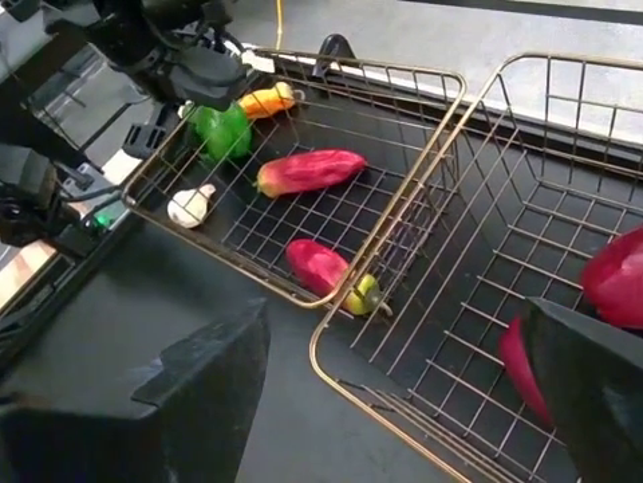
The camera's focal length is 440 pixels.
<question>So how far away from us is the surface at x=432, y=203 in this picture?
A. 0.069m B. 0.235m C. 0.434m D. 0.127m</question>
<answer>C</answer>
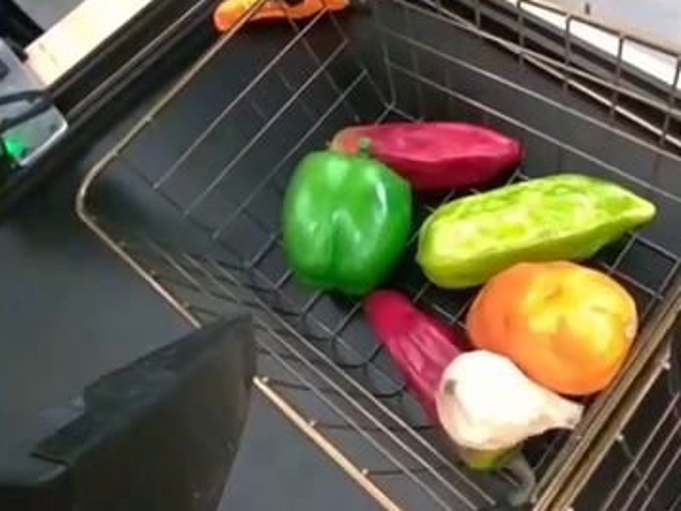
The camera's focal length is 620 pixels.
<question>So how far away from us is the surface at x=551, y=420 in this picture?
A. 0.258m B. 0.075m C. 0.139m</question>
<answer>A</answer>
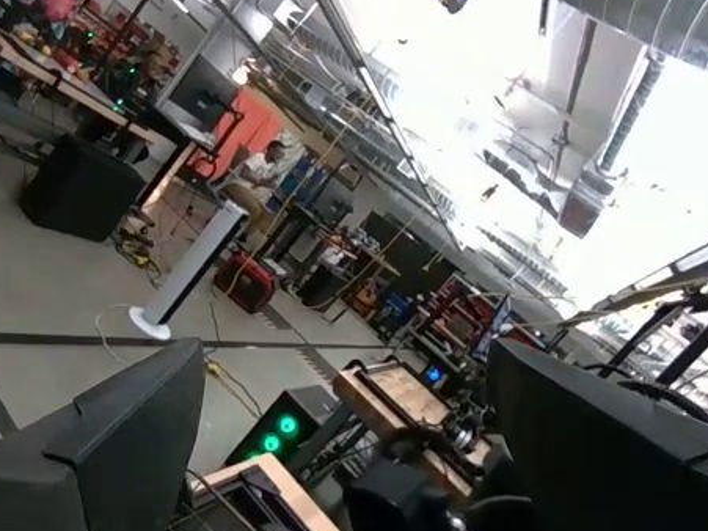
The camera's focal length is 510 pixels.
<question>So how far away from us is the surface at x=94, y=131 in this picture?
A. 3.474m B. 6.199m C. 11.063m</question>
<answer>A</answer>
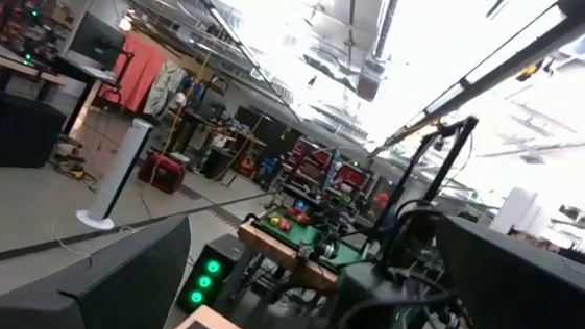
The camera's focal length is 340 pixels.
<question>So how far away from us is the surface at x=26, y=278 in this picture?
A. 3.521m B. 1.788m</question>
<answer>B</answer>
